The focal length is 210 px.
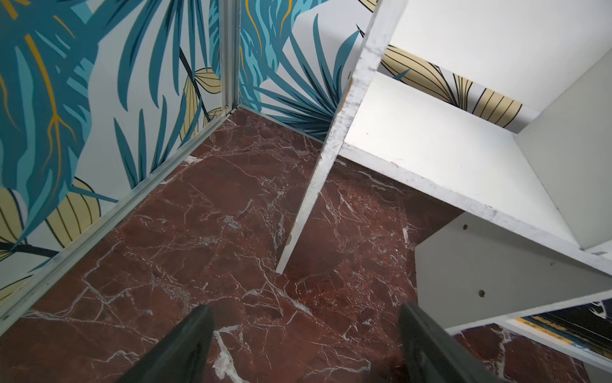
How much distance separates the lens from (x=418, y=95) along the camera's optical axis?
0.767 feet

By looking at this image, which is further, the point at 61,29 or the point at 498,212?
the point at 61,29

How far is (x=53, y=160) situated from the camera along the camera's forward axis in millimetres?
262

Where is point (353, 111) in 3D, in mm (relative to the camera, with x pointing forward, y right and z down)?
(130, 30, -45)

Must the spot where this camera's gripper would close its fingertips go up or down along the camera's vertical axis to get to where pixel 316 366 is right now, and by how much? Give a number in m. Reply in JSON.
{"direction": "down", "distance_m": 0.163}

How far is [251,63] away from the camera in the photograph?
1.687ft

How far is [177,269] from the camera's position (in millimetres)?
300

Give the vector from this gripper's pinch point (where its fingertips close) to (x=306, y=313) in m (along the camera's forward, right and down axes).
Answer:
(0.216, 0.001, 0.116)

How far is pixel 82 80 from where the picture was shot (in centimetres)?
25.9

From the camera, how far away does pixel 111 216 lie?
0.359m

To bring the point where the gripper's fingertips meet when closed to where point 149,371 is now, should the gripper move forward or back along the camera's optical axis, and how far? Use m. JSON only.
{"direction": "back", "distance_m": 0.029}

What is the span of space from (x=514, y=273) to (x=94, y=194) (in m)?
0.574

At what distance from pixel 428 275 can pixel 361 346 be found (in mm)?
162

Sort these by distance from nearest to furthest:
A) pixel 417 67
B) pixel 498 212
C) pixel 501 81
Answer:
pixel 498 212
pixel 501 81
pixel 417 67

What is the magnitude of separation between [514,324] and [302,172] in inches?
15.13

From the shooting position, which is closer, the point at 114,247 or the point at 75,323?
the point at 75,323

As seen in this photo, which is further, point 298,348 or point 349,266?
point 349,266

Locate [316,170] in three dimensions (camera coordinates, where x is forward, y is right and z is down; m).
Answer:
(0.170, 0.009, -0.015)

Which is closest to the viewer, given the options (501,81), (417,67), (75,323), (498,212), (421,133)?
(498,212)

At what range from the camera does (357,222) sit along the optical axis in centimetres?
43.2

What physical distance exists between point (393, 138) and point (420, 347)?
133mm

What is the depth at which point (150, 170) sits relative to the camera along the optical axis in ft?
1.403

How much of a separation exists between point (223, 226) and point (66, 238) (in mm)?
221

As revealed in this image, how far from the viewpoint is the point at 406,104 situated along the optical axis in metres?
0.211

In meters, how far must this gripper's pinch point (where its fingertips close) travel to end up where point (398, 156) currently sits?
0.115

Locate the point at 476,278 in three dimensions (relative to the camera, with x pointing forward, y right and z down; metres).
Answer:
(0.280, 0.224, 0.108)

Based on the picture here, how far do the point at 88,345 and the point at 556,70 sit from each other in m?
0.531
